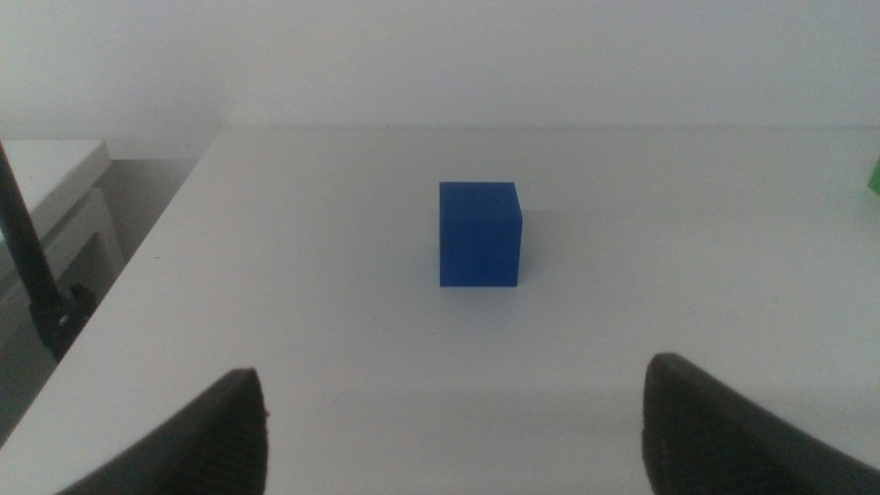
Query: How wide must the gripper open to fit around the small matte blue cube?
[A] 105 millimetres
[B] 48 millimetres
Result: B
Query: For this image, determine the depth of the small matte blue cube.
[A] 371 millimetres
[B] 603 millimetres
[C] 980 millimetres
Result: A
